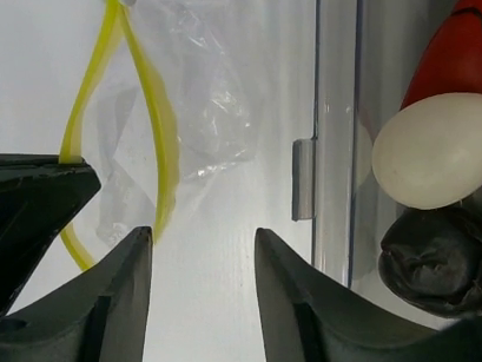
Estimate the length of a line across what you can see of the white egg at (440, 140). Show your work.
Real span ≈ 4.5 cm
Opposite edges: (421, 100), (467, 194)
Apparent span = sqrt((467 - 421)^2 + (194 - 100)^2) = 105 px
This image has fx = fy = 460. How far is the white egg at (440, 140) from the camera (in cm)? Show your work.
Distance from the camera = focal length * real span / apparent span = 460 * 4.5 / 105 = 19.7 cm
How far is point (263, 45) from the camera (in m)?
0.277
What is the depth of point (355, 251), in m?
0.275
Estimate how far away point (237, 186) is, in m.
0.301
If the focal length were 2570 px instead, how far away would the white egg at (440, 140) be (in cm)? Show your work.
Distance from the camera = focal length * real span / apparent span = 2570 * 4.5 / 105 = 110.1 cm
